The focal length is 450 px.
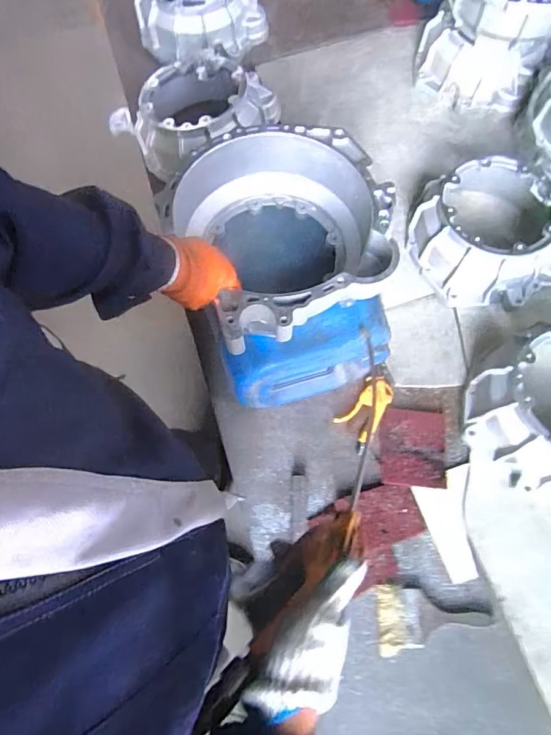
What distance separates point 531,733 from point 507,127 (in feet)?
4.292

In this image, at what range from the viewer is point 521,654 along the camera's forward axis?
78.2 cm

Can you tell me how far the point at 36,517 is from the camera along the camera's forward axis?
0.162 meters

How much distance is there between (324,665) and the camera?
32.3 centimetres

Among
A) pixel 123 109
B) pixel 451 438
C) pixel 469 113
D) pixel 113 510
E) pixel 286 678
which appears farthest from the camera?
pixel 123 109

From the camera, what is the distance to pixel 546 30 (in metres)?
1.004

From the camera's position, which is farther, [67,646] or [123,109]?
[123,109]

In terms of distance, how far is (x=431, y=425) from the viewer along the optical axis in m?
0.916

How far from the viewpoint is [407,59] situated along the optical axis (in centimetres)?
121.1

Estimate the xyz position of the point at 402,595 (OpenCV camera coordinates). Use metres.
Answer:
(0.228, 0.408, 0.809)

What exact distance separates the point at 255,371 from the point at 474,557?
550 mm

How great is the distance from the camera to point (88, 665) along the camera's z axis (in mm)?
183

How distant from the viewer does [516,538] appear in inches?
33.73

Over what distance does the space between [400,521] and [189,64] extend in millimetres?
1177

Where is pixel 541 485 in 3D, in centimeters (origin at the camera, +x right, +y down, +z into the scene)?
(50.5, 22.4, 85.8)

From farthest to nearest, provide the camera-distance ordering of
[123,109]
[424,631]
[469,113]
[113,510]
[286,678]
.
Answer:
[123,109]
[469,113]
[424,631]
[286,678]
[113,510]

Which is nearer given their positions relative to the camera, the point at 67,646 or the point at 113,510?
the point at 67,646

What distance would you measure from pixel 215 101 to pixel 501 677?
1427mm

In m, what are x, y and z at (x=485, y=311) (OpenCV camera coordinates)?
(0.458, -0.121, 0.987)

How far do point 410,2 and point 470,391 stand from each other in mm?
1194

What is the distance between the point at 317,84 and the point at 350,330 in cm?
87.5

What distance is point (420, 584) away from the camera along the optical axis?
82.6 cm

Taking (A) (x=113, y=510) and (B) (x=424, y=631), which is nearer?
(A) (x=113, y=510)
